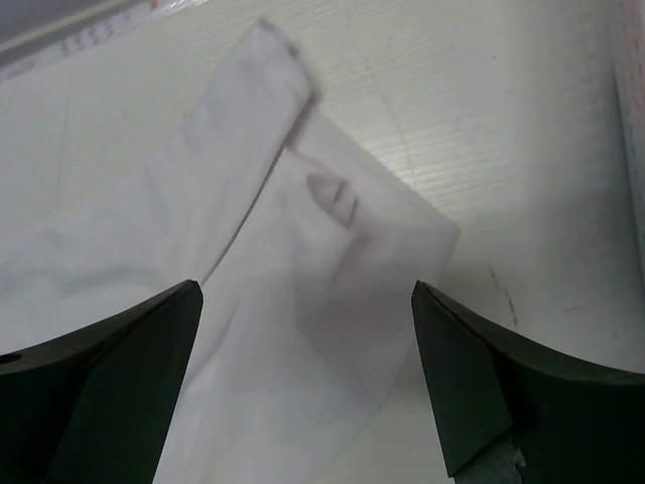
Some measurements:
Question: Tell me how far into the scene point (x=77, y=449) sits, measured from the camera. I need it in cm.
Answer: Estimated at 7.6 cm.

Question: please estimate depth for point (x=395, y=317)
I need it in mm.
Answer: I'd estimate 237 mm.

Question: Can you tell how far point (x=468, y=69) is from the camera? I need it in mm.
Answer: Depth: 221 mm.

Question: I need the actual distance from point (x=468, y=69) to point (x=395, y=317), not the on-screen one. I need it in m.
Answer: I'd say 0.148 m.

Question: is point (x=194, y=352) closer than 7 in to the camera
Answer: no

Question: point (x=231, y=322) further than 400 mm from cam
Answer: no

